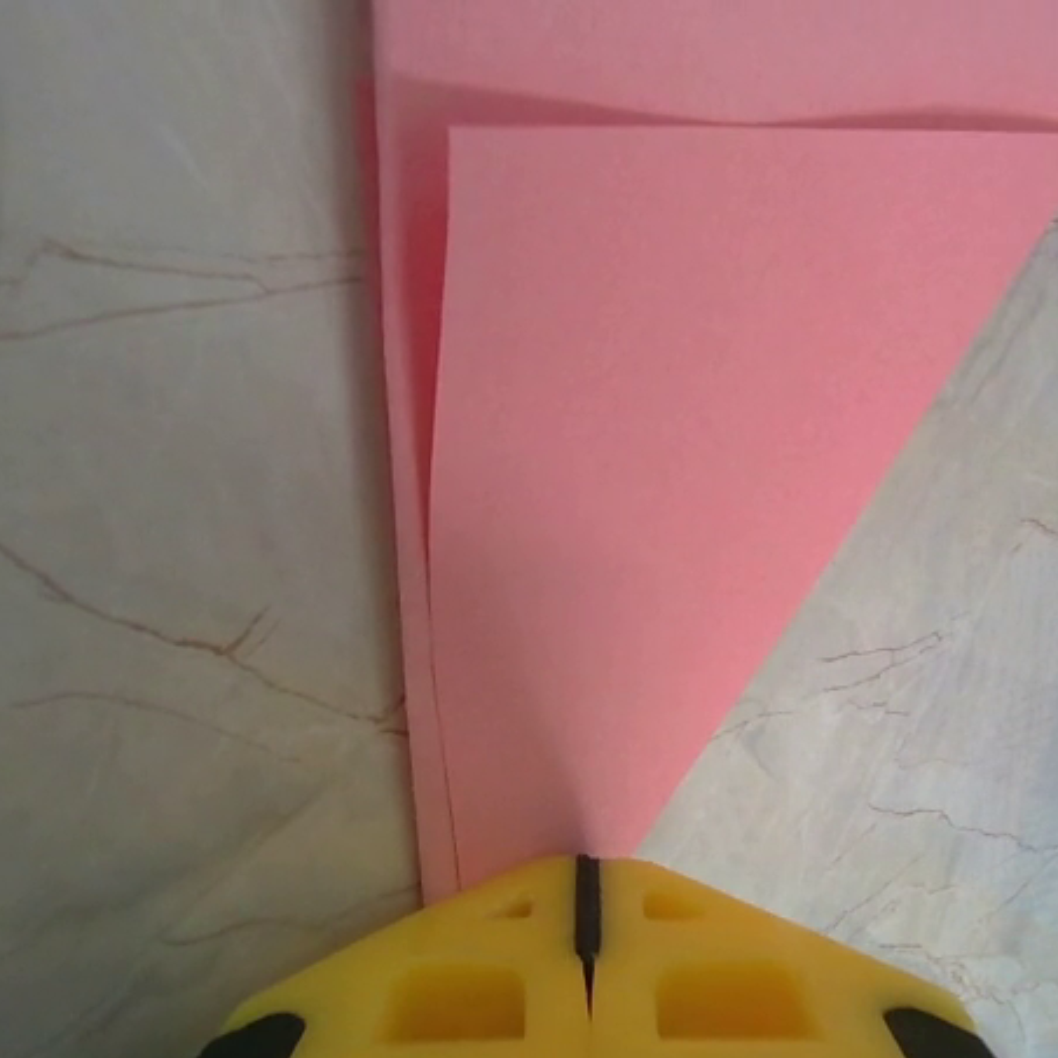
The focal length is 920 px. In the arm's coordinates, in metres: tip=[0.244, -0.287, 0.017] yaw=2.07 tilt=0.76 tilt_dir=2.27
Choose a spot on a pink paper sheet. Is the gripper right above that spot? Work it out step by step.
Pink paper sheet: pixel (909, 64)
Spot straight below the gripper: (569, 898)
Error right in the image ≈ 0.041 m
Error up in the image ≈ 0.081 m
Image right, in the arm's axes = (cos(yaw), sin(yaw)) = (cos(2.07), sin(2.07)) = (-0.479, 0.878)
Image up, in the arm's axes = (-sin(yaw), cos(yaw)) = (-0.878, -0.479)
Move = error right × image right + error up × image up = 0.041 × (-0.479, 0.878) + 0.081 × (-0.878, -0.479) = (-0.091, -0.003) m
Goal = tip + move = (0.244, -0.287) + (-0.091, -0.003) = (0.153, -0.290) m
Length of the move = √((-0.091)² + (-0.003)²) = 0.091 m
Lined up (within 0.02 m)? 0.091 ≥ 0.02, so no
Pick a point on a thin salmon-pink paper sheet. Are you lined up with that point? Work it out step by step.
Thin salmon-pink paper sheet: pixel (675, 338)
Spot straight below the gripper: (569, 898)
Error right in the image ≈ 0.008 m
Error up in the image ≈ 0.056 m
Image right, in the arm's axes = (cos(yaw), sin(yaw)) = (cos(2.07), sin(2.07)) = (-0.479, 0.878)
Image up, in the arm's axes = (-sin(yaw), cos(yaw)) = (-0.878, -0.479)
Move = error right × image right + error up × image up = 0.008 × (-0.479, 0.878) + 0.056 × (-0.878, -0.479) = (-0.053, -0.020) m
Goal = tip + move = (0.244, -0.287) + (-0.053, -0.020) = (0.191, -0.307) m
Length of the move = √((-0.053)² + (-0.020)²) = 0.057 m
Lined up (within 0.02 m)? 0.057 ≥ 0.02, so no
